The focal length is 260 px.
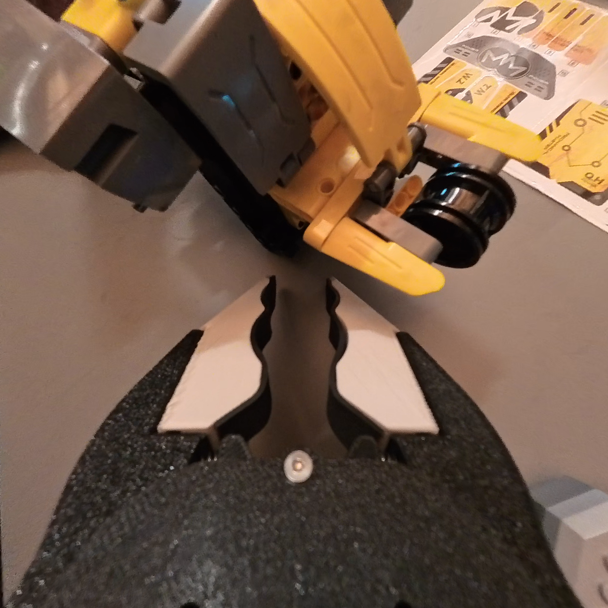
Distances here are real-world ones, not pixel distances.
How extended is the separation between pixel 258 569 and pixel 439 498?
0.110ft

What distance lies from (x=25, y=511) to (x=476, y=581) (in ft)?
0.820

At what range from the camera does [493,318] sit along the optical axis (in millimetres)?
133

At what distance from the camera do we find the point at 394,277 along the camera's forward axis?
8.0 cm

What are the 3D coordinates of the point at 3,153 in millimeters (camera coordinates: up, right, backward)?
(157, -312, -265)

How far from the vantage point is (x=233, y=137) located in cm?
6.1

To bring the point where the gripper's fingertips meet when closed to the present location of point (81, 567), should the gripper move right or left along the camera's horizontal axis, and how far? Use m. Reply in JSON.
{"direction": "left", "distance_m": 0.035}

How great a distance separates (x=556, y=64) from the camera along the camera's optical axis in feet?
0.529

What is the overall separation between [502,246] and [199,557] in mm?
177

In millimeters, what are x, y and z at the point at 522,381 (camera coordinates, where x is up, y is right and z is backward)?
(-38, 106, -124)

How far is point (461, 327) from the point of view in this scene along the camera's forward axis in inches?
5.32

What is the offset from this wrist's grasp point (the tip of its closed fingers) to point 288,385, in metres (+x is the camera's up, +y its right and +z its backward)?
(-0.061, -0.009, 0.006)

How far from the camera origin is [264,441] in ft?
0.464

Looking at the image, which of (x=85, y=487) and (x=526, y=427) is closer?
(x=85, y=487)

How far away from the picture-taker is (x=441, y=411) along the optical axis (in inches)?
2.63

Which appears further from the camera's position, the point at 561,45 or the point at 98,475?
the point at 561,45

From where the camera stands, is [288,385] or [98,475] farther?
[288,385]

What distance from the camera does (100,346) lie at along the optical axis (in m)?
0.180

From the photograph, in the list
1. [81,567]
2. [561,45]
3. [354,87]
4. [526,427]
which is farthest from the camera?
[561,45]

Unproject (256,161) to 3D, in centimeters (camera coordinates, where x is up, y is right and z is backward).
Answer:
(3.8, -1.3, -6.8)

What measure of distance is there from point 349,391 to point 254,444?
3.81 inches

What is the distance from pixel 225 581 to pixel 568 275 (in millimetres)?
183

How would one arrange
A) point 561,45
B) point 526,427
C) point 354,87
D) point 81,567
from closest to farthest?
1. point 81,567
2. point 354,87
3. point 526,427
4. point 561,45

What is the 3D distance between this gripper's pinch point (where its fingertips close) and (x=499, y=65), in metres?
0.195

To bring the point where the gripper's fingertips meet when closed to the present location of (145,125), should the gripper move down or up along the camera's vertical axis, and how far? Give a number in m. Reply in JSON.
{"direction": "up", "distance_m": 0.027}

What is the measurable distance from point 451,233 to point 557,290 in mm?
96

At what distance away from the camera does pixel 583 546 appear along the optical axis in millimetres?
82
